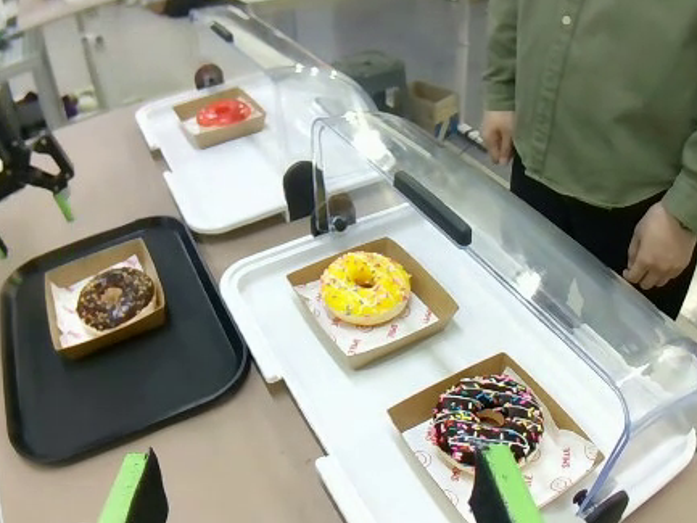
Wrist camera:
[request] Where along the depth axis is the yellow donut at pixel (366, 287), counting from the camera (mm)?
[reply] Estimated at 611 millimetres.
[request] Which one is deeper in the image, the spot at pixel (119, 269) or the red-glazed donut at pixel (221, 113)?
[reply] The red-glazed donut at pixel (221, 113) sits farther back.
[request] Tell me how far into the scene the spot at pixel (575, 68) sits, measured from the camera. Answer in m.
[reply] Depth: 0.624 metres.
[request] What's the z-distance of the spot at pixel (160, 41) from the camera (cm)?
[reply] It's about 297.6 centimetres away.
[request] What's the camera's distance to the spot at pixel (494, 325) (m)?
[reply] That's 0.588 metres.
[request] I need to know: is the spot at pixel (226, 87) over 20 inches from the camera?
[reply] Yes.
